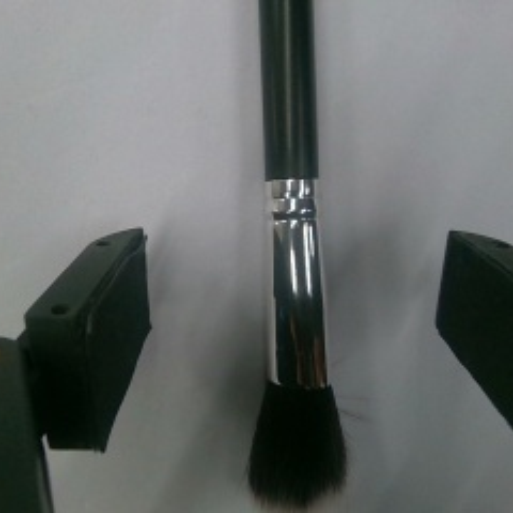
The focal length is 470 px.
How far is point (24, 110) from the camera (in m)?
0.110
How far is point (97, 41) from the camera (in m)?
0.108
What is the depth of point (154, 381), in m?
0.118
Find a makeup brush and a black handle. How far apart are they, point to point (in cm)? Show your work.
Makeup brush: at (296, 464), depth ≈ 10.5 cm
Black handle: at (289, 118), depth ≈ 10.1 cm
Offset in the image plane ≈ 7.8 cm
Depth offset = 10.5 - 10.1 = 0.4 cm
Total distance = sqrt(offset in the image plane^2 + depth offset^2) = sqrt(7.8^2 + 0.4^2) = 7.8 cm
